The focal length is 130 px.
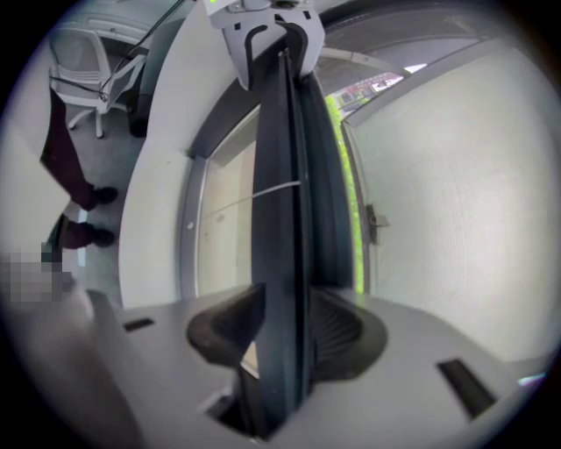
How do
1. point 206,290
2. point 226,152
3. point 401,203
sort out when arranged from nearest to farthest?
point 401,203, point 206,290, point 226,152

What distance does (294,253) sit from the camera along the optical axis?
0.398 feet

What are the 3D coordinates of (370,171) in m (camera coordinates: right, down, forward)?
(0.281, -0.162, 0.367)

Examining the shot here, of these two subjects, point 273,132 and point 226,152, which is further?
point 226,152

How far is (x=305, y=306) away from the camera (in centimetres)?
11.0

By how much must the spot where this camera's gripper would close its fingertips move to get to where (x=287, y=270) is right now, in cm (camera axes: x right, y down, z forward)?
(1.1, -0.6, 1.4)

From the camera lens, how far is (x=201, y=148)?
1.932ft

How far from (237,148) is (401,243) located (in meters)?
0.774

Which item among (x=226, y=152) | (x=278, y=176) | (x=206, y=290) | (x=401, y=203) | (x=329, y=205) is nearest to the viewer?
(x=329, y=205)

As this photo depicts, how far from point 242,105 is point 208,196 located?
1.590 ft

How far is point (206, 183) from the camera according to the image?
665 millimetres

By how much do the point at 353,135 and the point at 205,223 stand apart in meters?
0.849

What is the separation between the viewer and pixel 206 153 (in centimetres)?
62.4

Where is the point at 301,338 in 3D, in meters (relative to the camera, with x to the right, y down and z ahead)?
(0.018, 0.117, 0.106)

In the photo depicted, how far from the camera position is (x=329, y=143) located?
0.394ft

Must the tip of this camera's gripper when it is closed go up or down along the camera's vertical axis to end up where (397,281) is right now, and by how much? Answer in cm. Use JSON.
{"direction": "down", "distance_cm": 11.1}

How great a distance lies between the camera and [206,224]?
2.355 feet

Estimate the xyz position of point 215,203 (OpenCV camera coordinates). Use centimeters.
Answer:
(-38.4, -9.9, 69.1)

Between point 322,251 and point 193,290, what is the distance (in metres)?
0.730

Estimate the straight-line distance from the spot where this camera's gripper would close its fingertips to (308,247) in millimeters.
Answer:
43

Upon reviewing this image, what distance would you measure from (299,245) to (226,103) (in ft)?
1.849

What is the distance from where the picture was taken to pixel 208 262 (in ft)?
2.073

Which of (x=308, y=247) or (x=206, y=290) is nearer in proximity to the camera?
(x=308, y=247)

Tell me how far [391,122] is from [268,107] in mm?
405

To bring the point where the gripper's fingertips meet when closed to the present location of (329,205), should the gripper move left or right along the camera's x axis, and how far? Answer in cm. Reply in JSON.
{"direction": "right", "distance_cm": 4.9}

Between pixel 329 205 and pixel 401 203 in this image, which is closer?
pixel 329 205

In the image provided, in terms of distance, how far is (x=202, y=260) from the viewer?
649 mm
